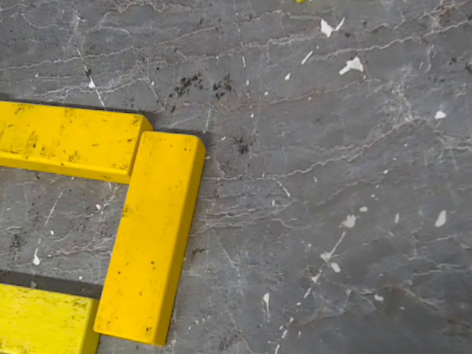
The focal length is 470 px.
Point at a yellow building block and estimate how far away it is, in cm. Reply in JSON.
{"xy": [137, 297], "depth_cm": 20.1}
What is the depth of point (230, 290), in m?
0.208
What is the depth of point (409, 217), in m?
0.198
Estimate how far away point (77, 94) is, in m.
0.254
